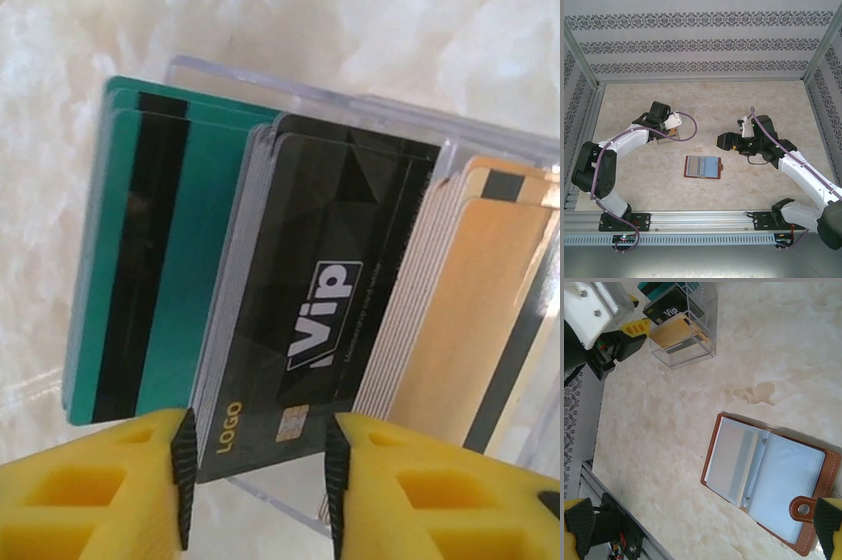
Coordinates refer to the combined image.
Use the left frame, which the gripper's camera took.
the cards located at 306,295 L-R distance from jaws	0.01 meters to the right
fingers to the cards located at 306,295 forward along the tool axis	0.04 meters
